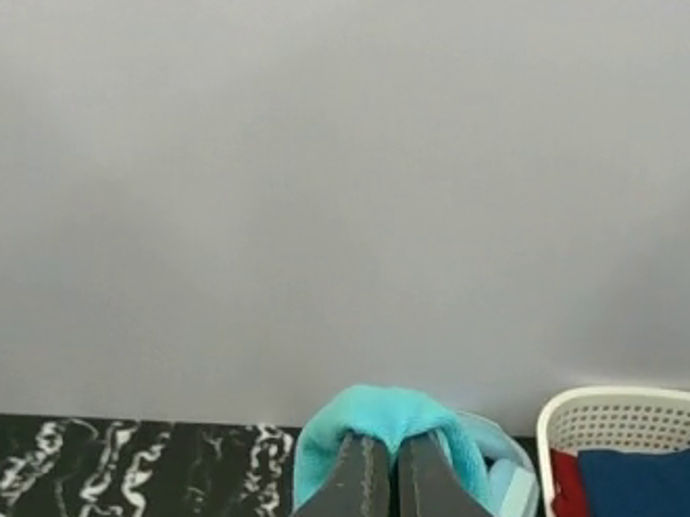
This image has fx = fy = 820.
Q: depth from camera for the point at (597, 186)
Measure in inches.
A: About 27.6 in.
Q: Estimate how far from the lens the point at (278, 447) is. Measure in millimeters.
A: 881 mm from the camera.
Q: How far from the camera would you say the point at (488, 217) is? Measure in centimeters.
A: I'd say 72.5 cm.
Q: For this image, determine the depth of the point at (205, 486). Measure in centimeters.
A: Approximately 83.8 cm.
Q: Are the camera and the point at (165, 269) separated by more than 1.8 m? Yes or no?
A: no
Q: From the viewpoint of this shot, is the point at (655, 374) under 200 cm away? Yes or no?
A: yes
